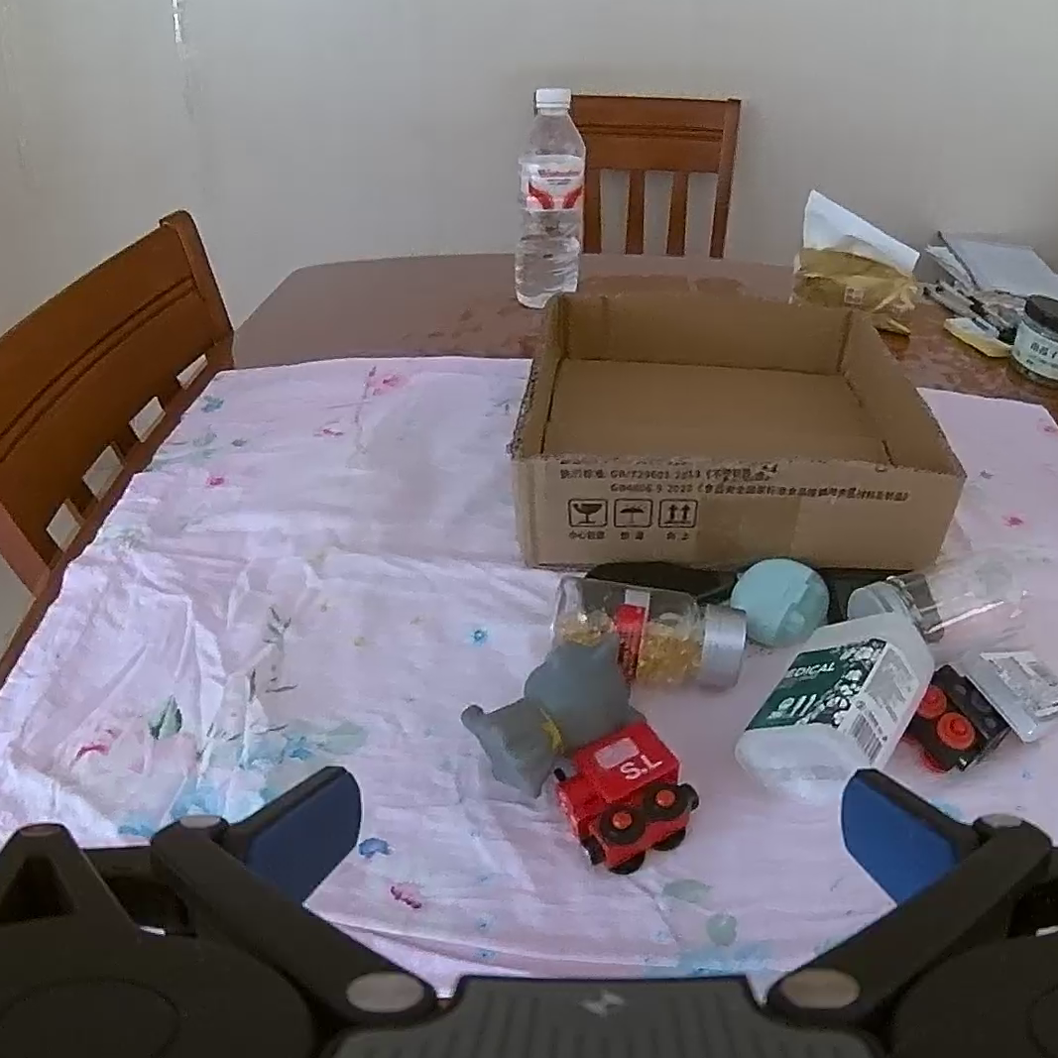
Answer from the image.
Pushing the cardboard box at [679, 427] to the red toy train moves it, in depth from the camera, closer
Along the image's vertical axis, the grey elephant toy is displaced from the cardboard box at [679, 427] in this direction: down.
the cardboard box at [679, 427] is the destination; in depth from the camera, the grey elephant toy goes farther
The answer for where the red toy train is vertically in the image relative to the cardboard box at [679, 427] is down.
